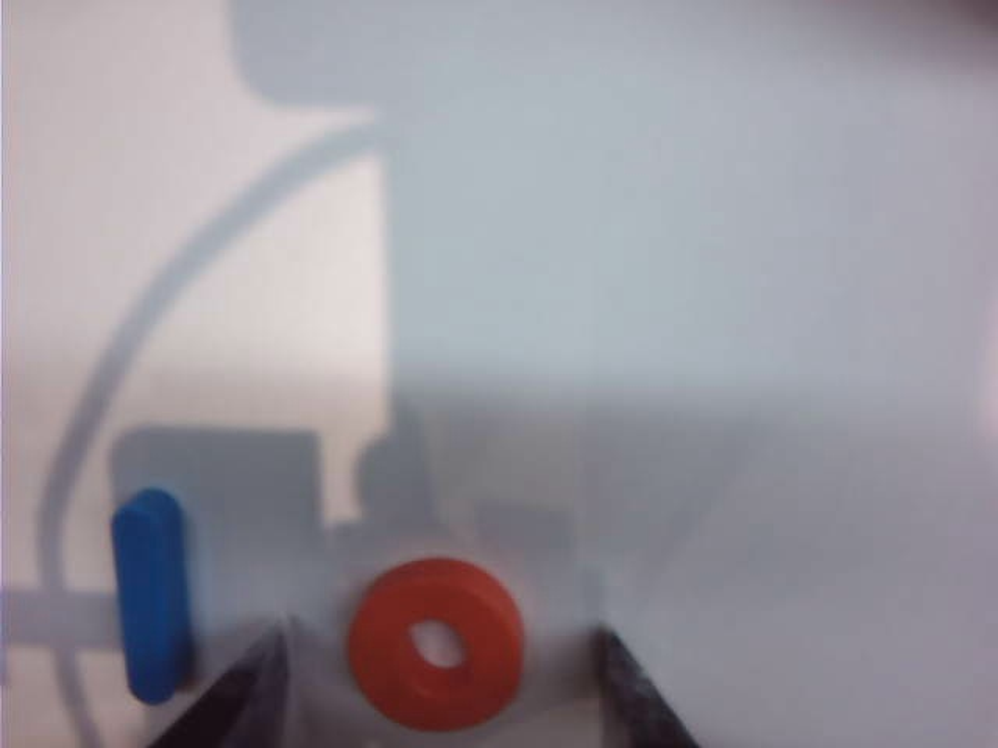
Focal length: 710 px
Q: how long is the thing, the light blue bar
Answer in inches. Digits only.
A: 1.3
